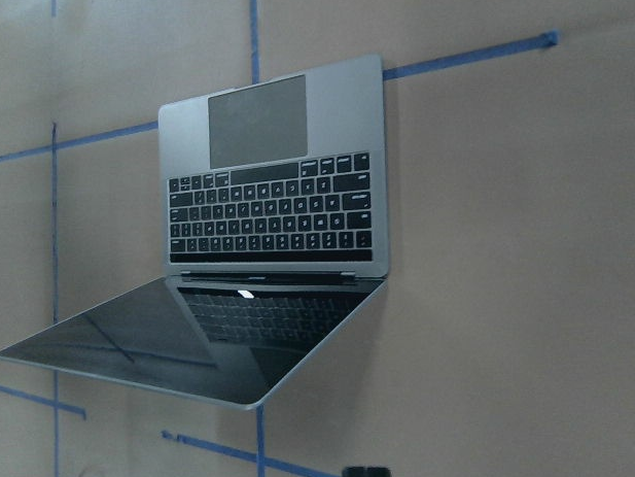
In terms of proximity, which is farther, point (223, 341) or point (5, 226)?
point (5, 226)

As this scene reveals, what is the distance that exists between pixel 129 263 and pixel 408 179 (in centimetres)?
40.8

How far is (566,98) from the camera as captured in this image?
1.215 ft

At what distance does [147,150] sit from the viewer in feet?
2.07

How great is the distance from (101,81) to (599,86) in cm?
62.6

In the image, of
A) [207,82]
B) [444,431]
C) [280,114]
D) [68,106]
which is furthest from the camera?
[68,106]

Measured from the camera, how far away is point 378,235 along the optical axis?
0.44 metres

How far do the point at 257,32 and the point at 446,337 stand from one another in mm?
384

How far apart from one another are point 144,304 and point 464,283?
1.065 feet

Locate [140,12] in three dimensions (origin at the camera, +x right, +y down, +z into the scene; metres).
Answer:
(-0.237, -0.302, 0.641)

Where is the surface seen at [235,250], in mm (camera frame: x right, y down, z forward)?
(-93, 14, 537)

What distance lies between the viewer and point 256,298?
45.9 centimetres

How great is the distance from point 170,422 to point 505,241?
463mm

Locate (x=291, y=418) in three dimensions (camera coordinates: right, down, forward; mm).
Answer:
(-27, 191, 504)

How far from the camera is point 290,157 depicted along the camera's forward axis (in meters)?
0.50

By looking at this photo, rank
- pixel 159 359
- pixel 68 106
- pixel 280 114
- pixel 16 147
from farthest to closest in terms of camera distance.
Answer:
1. pixel 16 147
2. pixel 68 106
3. pixel 280 114
4. pixel 159 359

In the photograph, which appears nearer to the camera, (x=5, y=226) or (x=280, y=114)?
(x=280, y=114)

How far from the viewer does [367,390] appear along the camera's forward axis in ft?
1.50

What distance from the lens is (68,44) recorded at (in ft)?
2.39

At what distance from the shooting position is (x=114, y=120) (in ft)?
2.19

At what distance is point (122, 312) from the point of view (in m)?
0.49

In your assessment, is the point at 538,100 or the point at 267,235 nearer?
the point at 538,100

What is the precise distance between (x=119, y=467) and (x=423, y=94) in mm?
618
